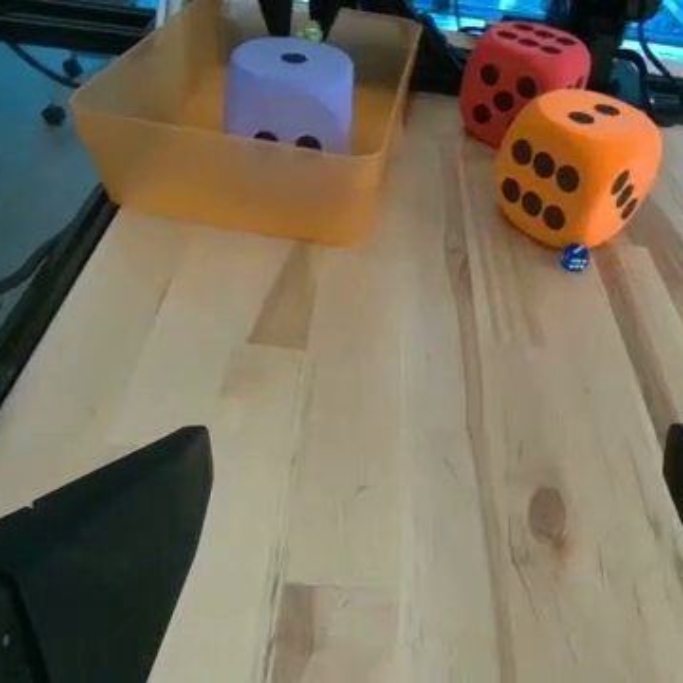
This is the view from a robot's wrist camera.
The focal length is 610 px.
To tow the orange tray at (239, 175) closer to the centre of the photo, which side of it should the rope be tied to, right or left?
1) right 2) left
Answer:
1
To put the orange tray at (239, 175) at the image centre by turning the camera, should the camera turn left or right?
1) right 2) left
Answer:
2
